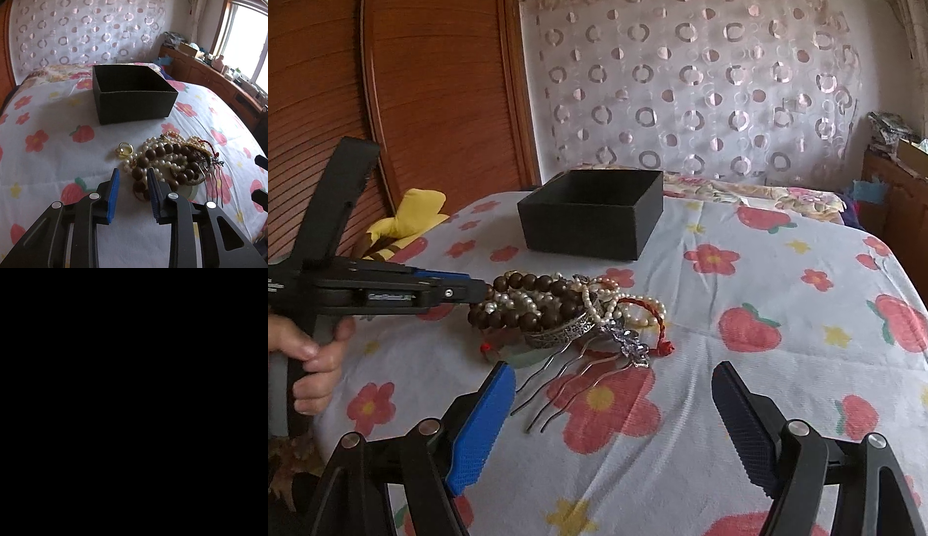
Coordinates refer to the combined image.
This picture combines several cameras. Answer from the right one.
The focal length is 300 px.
Prompt: Please estimate how far the silver hair comb at column 596, row 359 lies from the yellow plush toy at column 409, row 217. Reply in plain English.
Response: My estimate is 68.2 centimetres.

Prompt: What depth would a depth sensor at the camera report for the patterned curtain at column 689, row 81? Reply in plain English.
Response: The camera is 164.8 centimetres from the patterned curtain at column 689, row 81.

Prompt: Identify whichever of the silver hair comb at column 596, row 359 and the yellow plush toy at column 409, row 217 lies farther from the camera. Reply in plain English.
Response: Farther: the yellow plush toy

